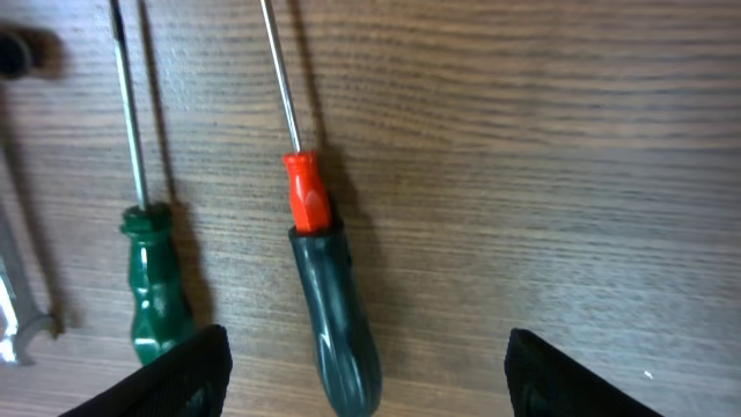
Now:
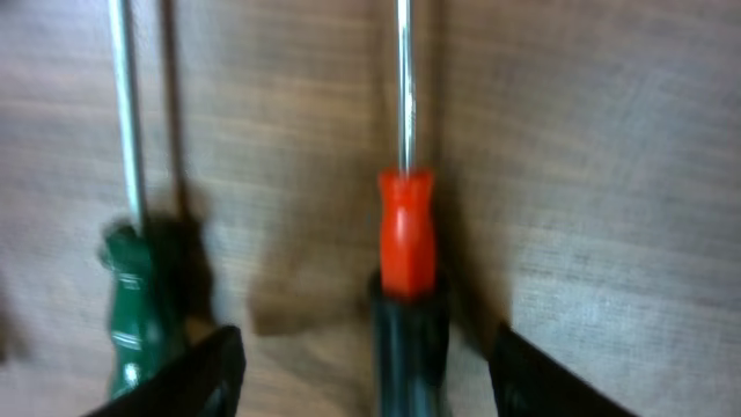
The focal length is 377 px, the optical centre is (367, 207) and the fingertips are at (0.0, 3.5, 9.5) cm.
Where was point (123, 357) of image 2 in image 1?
[139, 299]
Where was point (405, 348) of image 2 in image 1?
[318, 270]
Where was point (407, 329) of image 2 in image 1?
[316, 254]
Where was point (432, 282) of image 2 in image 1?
[327, 221]
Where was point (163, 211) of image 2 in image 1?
[160, 199]
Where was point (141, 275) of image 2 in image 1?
[147, 239]
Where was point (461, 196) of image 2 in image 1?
[346, 168]
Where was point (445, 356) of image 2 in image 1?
[349, 270]
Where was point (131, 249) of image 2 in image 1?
[139, 221]
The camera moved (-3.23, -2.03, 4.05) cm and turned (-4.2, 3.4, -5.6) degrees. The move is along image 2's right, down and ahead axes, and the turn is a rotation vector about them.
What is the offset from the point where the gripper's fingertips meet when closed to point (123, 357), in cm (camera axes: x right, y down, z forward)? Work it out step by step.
In image 1: (139, 299)
Lens distortion: small
Corrected for the turn = (139, 299) rotated by (4.2, -3.4, 5.6) degrees = (104, 249)
Parallax in y = 249 - 357 = -108 px
Pixels from centre = 249 - 207 = 42 px
Depth = (focal length * move down - pixels from centre * move ahead) / parallax = (377 * (-2.03) - 42 * 4.05) / (-108) = (-765.31 - 170.1) / (-108) = -935.41 / (-108) = 8.7 cm
Right of the camera = (x - centre x) * depth / focal length = (123 - 367) * 8.7 / 377 = -5.6 cm
Down from the camera = (y - centre y) * depth / focal length = (357 - 207) * 8.7 / 377 = 3.5 cm
From the fingertips = (right, down, depth) - fingertips = (-5.6, 3.5, 8.7) - (0.0, 3.5, 9.5) = (-5.6, 0.0, -0.8) cm
Between the fingers? no
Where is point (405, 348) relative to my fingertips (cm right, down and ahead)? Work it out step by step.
In image 1: (318, 270)
Lens distortion: small
Corrected for the turn = (318, 270) rotated by (4.2, -3.4, 5.6) degrees = (291, 236)
Parallax in x = 291 - 405 = -114 px
Pixels from centre = 291 - 367 = -76 px
Depth = (focal length * move right - pixels from centre * move ahead) / parallax = (377 * (-3.23) - (-76) * 4.05) / (-114) = (-1217.71 - (-307.8)) / (-114) = -909.91 / (-114) = 8.0 cm
Right of the camera = (x - centre x) * depth / focal length = (405 - 367) * 8.0 / 377 = 0.8 cm
Down from the camera = (y - centre y) * depth / focal length = (348 - 207) * 8.0 / 377 = 3.0 cm
From the fingertips = (right, down, depth) - fingertips = (0.8, 3.0, 8.0) - (0.0, 3.5, 9.5) = (0.8, -0.5, -1.5) cm
Between the fingers? maybe
